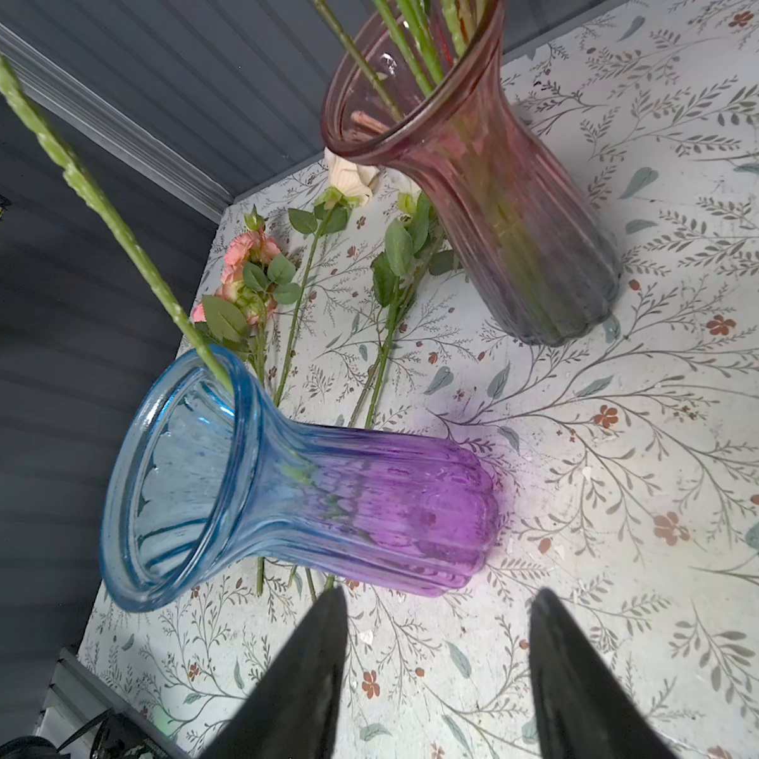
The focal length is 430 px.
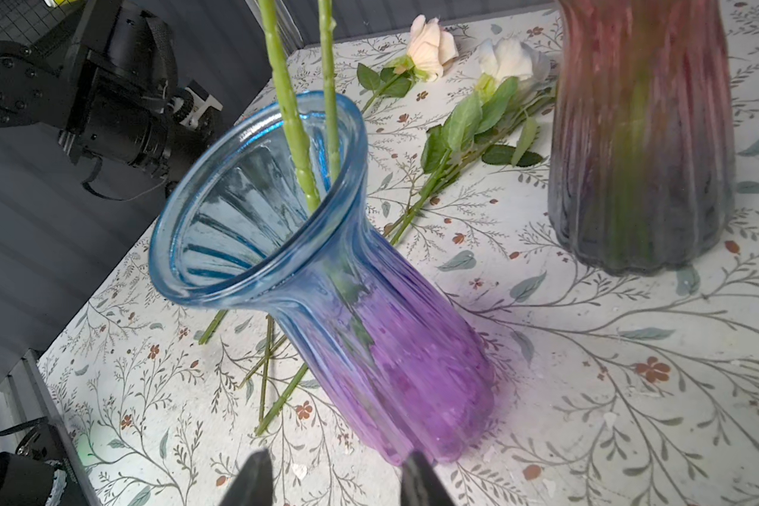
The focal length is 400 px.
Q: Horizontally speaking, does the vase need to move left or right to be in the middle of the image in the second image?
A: Left
